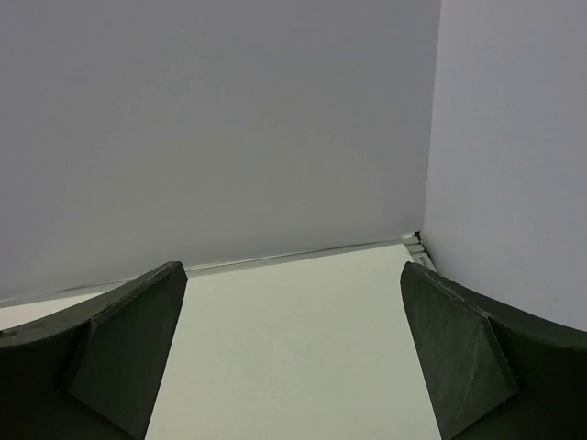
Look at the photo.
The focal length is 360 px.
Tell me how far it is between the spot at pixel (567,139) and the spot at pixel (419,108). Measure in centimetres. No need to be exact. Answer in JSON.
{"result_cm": 32}
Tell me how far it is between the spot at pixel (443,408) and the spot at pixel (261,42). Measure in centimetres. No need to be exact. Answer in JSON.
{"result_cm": 59}
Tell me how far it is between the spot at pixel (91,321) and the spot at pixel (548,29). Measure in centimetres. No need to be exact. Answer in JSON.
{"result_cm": 49}
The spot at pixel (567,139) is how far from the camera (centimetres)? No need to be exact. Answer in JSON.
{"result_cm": 38}
